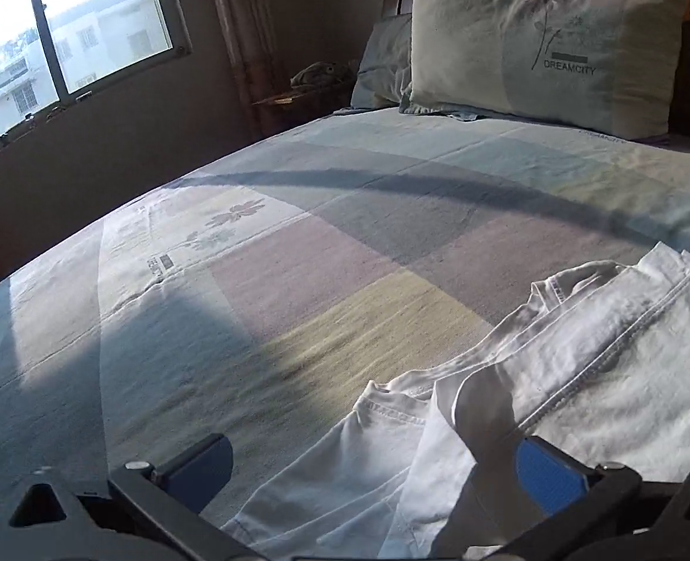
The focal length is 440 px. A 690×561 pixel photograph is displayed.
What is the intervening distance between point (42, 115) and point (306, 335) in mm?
2167

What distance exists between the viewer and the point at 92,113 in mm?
1806

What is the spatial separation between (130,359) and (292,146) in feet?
2.819

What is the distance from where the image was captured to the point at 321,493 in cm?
26.0

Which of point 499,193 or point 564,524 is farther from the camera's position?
point 499,193

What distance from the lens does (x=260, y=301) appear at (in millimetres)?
479

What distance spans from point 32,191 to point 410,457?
7.381ft

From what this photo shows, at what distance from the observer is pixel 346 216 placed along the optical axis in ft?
2.016

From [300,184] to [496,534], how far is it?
0.703 m

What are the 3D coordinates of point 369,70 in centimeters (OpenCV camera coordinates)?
(7.3, -72.5, 139.4)

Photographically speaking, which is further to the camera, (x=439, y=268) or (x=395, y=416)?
(x=439, y=268)

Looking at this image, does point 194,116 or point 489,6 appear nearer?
point 489,6

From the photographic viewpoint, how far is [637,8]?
1.812 feet

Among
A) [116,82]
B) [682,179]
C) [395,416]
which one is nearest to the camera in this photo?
[395,416]

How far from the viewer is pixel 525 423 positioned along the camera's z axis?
0.845 ft

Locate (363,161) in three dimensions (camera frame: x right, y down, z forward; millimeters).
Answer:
(33, -234, 839)

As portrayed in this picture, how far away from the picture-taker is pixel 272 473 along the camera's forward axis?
0.282 meters

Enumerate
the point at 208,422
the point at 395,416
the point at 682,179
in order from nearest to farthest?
the point at 395,416 < the point at 208,422 < the point at 682,179

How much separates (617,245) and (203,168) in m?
1.218

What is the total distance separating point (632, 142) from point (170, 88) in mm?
2047

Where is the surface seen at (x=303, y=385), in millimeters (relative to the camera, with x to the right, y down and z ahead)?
(-34, 85, 353)

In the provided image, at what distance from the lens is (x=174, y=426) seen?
0.342 meters

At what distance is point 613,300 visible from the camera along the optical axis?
32.5cm
